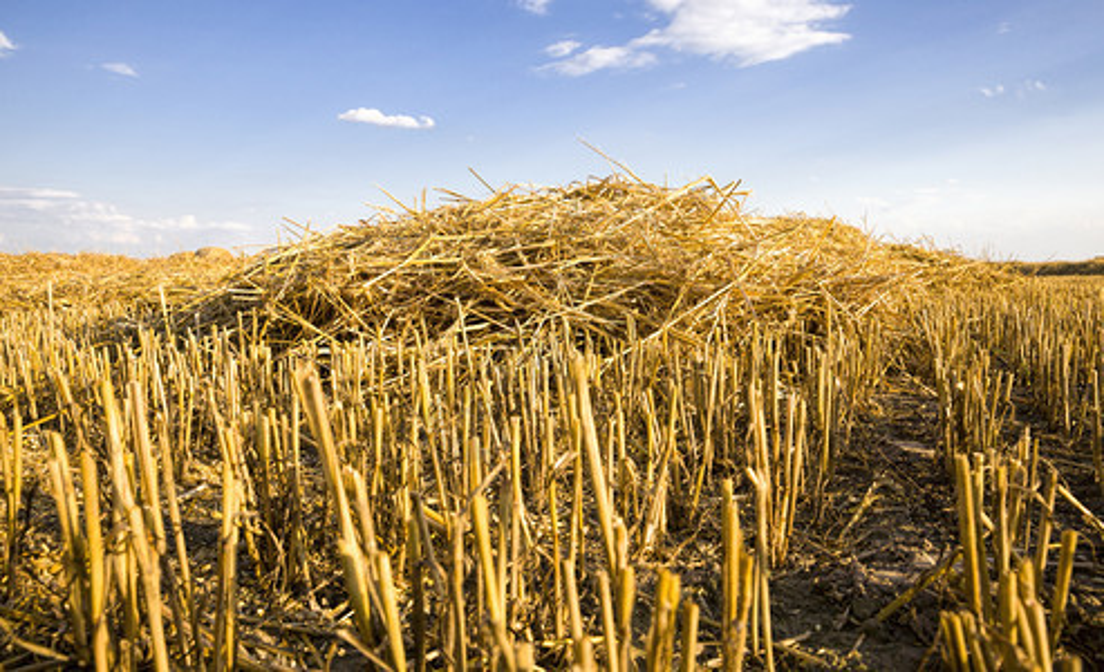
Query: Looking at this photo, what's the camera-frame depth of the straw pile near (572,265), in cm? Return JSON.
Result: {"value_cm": 183.8}
